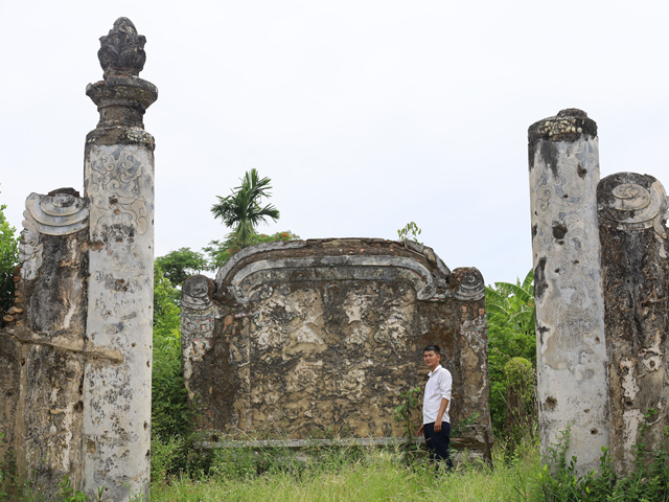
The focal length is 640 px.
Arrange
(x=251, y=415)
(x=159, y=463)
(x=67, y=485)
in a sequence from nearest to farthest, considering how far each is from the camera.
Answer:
(x=67, y=485) → (x=159, y=463) → (x=251, y=415)

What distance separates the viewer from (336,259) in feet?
24.7

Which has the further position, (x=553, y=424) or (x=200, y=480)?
(x=200, y=480)

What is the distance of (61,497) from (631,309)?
14.6ft

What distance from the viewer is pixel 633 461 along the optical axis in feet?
15.2

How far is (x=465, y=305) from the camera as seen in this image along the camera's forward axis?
298 inches

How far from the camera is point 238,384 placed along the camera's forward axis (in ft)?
23.9

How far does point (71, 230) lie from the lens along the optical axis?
4.90 meters

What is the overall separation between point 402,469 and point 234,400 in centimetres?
211

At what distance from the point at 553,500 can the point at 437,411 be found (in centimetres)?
193

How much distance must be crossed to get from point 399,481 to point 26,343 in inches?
132

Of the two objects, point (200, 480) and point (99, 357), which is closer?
point (99, 357)

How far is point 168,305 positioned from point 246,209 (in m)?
6.12

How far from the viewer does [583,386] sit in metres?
4.76

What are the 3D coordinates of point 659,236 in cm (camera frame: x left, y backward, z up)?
(-245, -490, 11)

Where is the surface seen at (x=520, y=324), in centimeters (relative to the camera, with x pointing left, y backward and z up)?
(-395, -1374, -157)

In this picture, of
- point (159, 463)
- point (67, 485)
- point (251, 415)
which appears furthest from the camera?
point (251, 415)

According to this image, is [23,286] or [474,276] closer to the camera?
[23,286]

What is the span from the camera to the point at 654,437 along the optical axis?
4.73 m

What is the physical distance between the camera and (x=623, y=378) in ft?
15.7

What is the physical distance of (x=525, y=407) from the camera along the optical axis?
8823 mm

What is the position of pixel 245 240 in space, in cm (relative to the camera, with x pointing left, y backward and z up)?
(300, -2139, 37)

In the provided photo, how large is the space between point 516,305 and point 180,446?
9.11m
